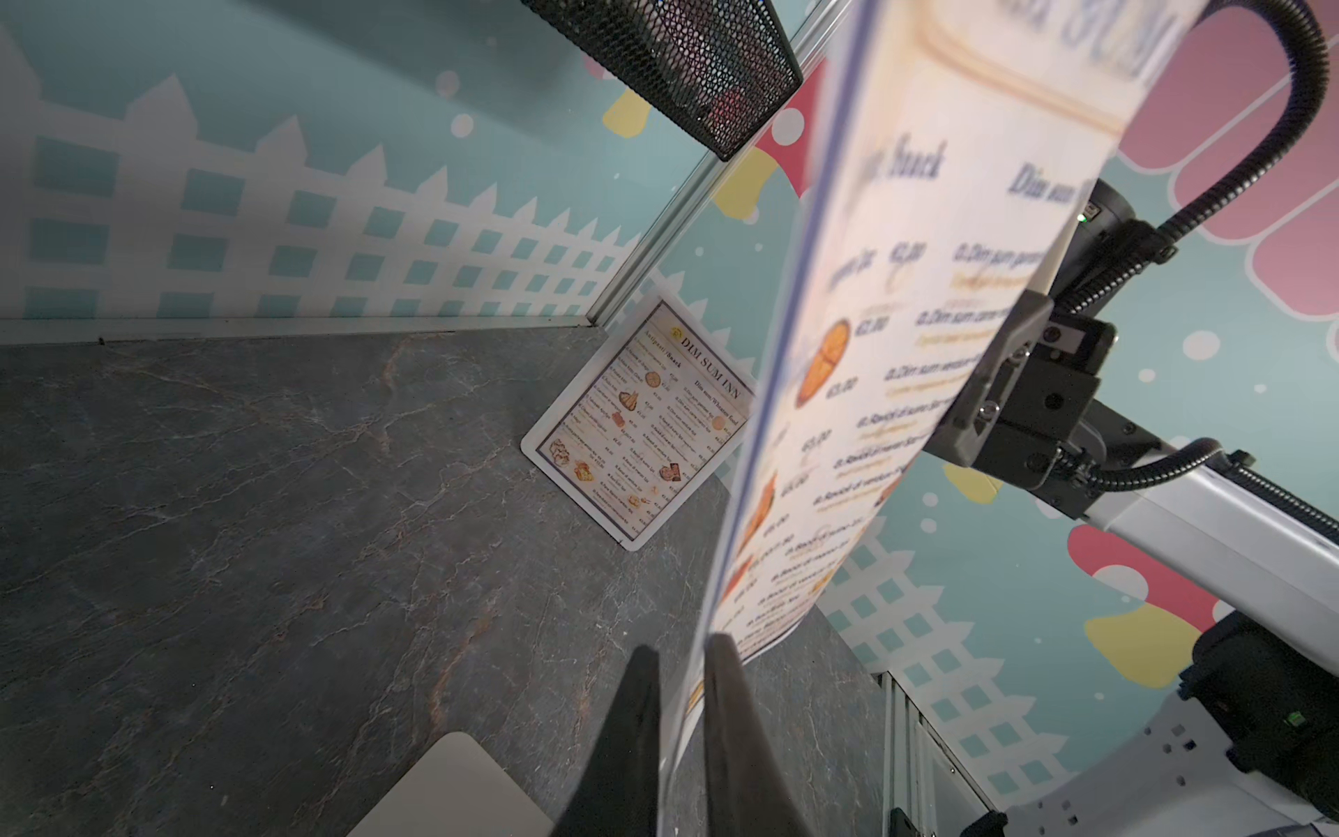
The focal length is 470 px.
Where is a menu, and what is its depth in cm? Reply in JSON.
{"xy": [644, 428], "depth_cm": 48.2}
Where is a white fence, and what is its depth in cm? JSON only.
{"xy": [155, 144], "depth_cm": 28.0}
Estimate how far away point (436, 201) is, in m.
0.45
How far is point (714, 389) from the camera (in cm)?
47.2
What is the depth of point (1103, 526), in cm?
27.0
